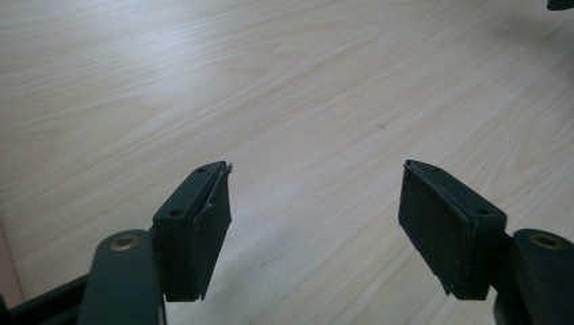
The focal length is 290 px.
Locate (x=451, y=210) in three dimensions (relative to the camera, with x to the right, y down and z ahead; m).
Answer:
(0.042, 0.012, 0.074)

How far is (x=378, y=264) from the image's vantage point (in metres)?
0.15

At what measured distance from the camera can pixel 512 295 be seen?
61 millimetres

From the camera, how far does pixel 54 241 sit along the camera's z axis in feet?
0.45

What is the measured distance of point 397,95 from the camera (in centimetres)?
22.5

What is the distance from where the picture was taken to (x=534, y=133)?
0.22 metres

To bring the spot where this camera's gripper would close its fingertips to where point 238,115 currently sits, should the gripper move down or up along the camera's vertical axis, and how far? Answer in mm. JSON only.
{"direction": "up", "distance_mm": 38}

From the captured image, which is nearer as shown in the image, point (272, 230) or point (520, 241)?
point (520, 241)

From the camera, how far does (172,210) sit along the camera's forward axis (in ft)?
0.24

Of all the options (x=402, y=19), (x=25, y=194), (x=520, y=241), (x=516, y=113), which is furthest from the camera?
(x=402, y=19)

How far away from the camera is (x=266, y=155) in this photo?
0.18 meters

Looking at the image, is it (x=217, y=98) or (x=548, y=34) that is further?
(x=548, y=34)

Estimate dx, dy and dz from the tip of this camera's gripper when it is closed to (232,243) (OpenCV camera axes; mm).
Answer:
(-37, 33, 35)

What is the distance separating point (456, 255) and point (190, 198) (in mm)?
69

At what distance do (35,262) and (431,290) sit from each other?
0.620 feet

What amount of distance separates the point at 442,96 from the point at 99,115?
245 mm

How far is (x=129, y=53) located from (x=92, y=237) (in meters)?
0.14

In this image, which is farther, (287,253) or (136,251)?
(287,253)

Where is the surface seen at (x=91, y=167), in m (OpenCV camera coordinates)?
(-0.108, 0.002, 0.161)

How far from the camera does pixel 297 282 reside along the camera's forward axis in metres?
0.14

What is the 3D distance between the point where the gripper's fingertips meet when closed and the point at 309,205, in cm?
5.4

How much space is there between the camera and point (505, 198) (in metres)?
0.19

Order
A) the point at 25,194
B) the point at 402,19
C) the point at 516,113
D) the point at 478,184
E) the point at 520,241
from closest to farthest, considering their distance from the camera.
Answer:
the point at 520,241, the point at 25,194, the point at 478,184, the point at 516,113, the point at 402,19

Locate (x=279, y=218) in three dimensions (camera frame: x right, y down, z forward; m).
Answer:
(-0.004, 0.030, 0.158)

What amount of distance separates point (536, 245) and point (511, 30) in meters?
0.34

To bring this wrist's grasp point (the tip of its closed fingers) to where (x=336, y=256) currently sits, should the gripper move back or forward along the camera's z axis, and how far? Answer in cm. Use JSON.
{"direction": "forward", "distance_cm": 3.8}

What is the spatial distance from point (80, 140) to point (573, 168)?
0.33 metres
